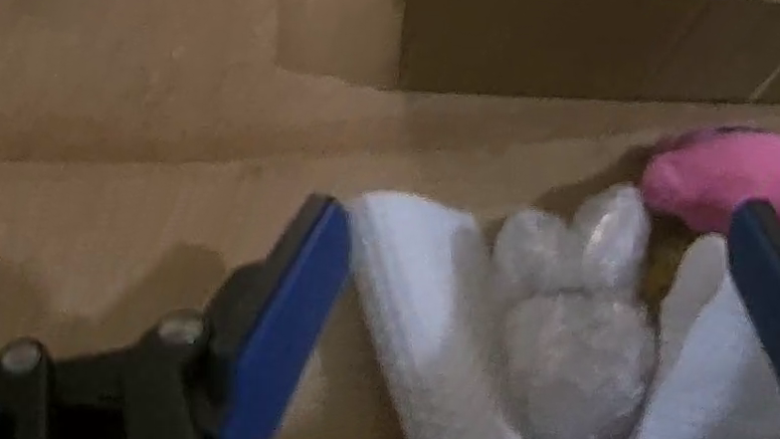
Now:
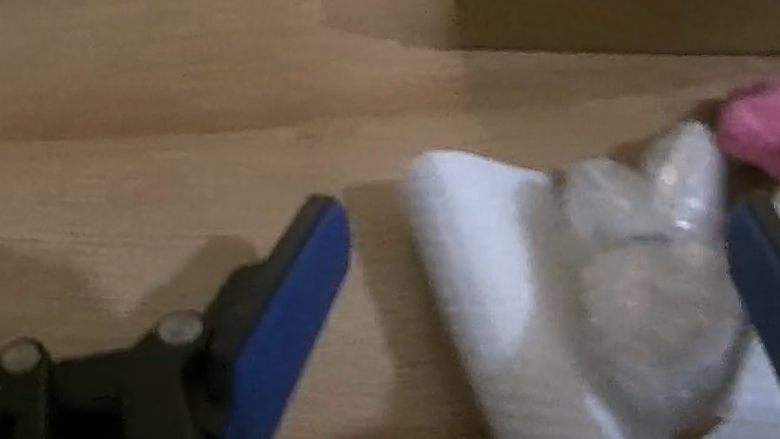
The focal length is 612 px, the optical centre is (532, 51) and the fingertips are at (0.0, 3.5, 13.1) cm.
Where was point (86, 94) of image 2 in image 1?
[50, 117]
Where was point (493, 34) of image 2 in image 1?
[434, 78]
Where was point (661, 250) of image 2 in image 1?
[582, 303]
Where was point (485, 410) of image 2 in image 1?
[409, 436]
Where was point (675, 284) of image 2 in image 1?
[593, 334]
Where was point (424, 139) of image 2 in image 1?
[363, 179]
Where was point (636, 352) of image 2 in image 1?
[552, 395]
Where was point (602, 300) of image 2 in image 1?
[524, 345]
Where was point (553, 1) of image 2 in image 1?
[488, 50]
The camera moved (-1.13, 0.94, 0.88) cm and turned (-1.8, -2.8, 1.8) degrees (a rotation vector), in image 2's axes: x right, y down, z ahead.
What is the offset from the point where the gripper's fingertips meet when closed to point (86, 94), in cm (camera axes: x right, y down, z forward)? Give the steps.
Same point in image 1: (50, 117)
Lens distortion: too large to triangulate
Estimated depth ≈ 17.2 cm
Right of the camera ≈ -15.6 cm
Down from the camera ≈ 1.5 cm
From the fingertips = (right, down, depth) − fingertips = (-15.6, 1.5, 17.2) − (0.0, 3.5, 13.1) = (-15.6, -2.0, 4.1) cm
Between the fingers? no
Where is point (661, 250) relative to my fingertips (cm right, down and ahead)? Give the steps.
Same point in image 1: (582, 303)
Lens distortion: too large to triangulate
Estimated depth ≈ 12.7 cm
Right of the camera ≈ 2.8 cm
Down from the camera ≈ 4.4 cm
From the fingertips = (right, down, depth) − fingertips = (2.8, 4.4, 12.7) − (0.0, 3.5, 13.1) = (2.8, 0.9, -0.4) cm
Between the fingers? maybe
